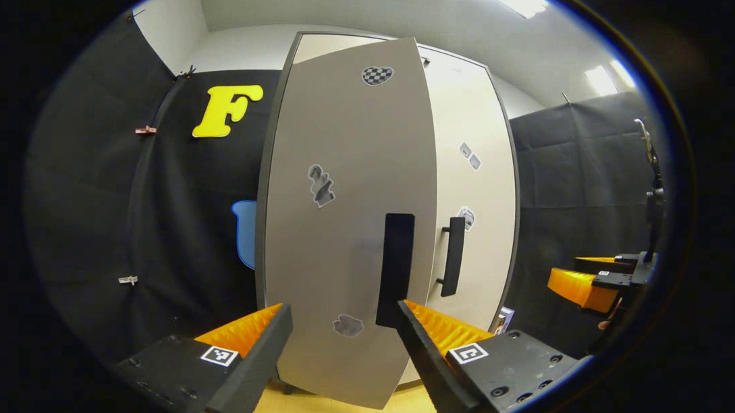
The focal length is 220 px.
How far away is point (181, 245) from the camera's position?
2.101 ft

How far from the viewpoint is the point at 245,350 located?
0.231 feet

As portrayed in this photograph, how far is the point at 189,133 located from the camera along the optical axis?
65.7 centimetres

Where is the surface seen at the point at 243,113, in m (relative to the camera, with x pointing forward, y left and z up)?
(0.769, 0.545, 0.482)

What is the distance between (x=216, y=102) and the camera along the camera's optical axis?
0.707 metres

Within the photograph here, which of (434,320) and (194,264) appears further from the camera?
(194,264)

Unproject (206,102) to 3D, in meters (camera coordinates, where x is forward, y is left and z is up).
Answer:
(0.683, 0.731, 0.558)

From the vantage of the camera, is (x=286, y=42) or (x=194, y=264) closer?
(x=194, y=264)

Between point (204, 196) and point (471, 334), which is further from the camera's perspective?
point (204, 196)

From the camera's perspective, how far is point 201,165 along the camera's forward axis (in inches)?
27.29

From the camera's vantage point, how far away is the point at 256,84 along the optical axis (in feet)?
2.578

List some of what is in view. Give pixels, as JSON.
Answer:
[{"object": "small box", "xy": [503, 318]}]

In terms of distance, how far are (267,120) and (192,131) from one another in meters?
0.360

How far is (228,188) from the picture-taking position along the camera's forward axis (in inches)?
29.56

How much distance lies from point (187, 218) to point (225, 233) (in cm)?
18.8

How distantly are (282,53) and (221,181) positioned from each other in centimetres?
85.3

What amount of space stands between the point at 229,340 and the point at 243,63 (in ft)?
4.196

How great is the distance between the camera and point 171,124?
0.601 meters
